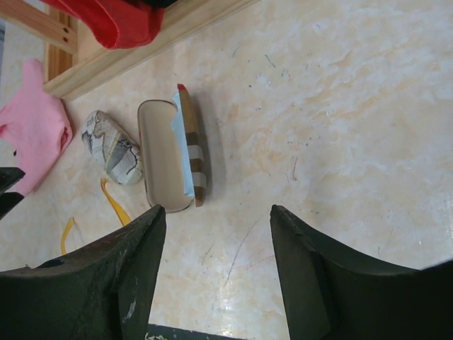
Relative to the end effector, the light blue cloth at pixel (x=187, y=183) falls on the left.
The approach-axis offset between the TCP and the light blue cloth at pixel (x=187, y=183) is 5.0 inches.
